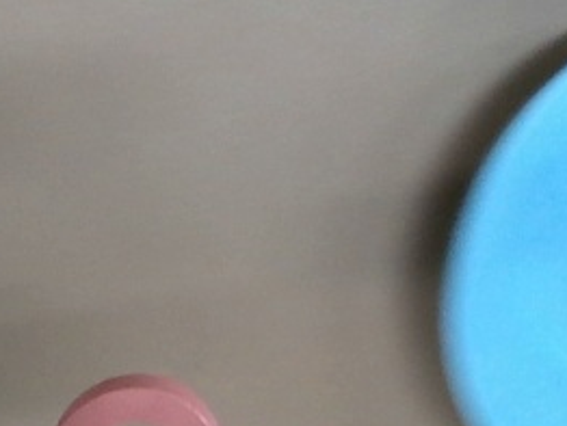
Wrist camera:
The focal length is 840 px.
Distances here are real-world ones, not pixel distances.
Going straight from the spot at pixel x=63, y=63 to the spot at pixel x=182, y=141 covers 4.6 centimetres.
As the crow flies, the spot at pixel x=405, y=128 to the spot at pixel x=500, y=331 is 8.2 centimetres.
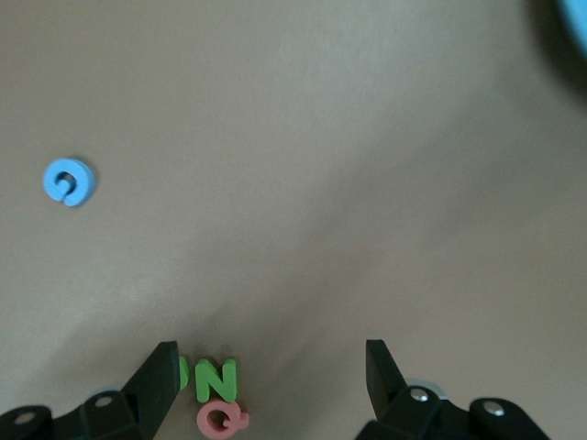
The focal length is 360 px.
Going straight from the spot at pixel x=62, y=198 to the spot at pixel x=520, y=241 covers 32.9 centimetres.
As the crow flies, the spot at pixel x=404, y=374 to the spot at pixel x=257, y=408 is 11.7 centimetres.
